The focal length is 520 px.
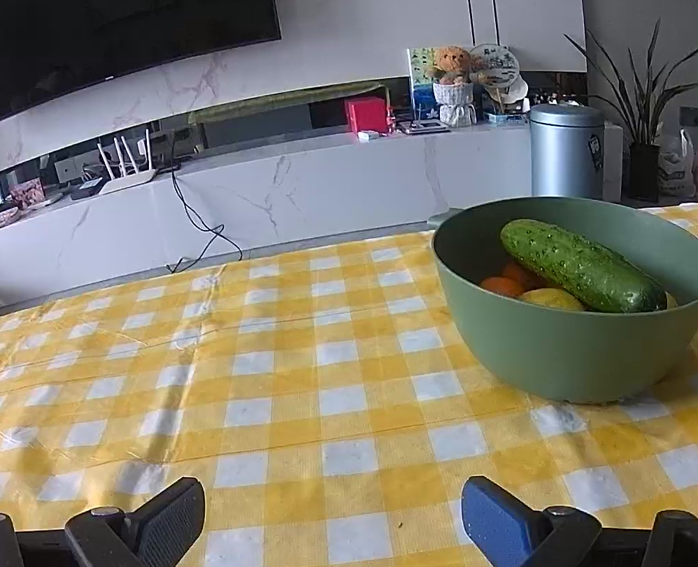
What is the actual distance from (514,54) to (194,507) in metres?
2.092

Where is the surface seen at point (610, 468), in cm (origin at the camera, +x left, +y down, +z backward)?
(-14.4, 9.6, -24.6)

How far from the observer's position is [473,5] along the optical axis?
1.754 meters

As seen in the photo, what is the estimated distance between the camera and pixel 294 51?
176.2cm

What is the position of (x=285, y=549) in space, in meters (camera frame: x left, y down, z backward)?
(0.031, 0.129, -0.229)

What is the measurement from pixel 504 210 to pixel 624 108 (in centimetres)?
184.4

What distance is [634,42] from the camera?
72.44 inches

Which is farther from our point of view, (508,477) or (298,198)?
(298,198)

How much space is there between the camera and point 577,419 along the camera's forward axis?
0.930ft

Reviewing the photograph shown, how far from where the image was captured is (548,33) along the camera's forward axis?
181.5 cm

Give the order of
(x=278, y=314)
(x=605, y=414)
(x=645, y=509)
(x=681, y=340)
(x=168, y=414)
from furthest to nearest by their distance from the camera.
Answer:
(x=278, y=314)
(x=168, y=414)
(x=605, y=414)
(x=681, y=340)
(x=645, y=509)

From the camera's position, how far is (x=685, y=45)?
1845mm

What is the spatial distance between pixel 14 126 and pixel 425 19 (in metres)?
1.622

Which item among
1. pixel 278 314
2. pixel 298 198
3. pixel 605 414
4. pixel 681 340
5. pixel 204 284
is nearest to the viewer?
pixel 681 340

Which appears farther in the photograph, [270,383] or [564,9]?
[564,9]

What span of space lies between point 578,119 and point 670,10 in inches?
43.07

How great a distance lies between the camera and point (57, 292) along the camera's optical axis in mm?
1741

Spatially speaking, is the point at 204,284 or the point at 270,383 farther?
the point at 204,284

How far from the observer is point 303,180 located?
1.716 meters

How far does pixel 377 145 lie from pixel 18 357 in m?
1.421

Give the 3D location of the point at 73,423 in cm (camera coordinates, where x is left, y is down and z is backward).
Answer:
(20.7, 9.9, -34.2)

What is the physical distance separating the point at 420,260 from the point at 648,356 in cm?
28.7

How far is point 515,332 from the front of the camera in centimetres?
27.1
